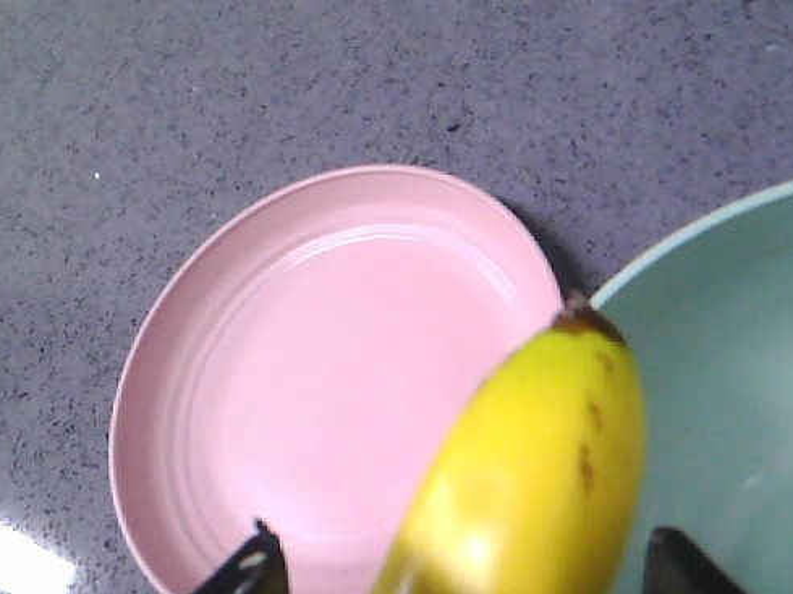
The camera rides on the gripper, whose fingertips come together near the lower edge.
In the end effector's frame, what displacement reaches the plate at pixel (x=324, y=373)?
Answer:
55 mm left / 50 mm down / 222 mm forward
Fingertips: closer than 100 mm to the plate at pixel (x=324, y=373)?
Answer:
No
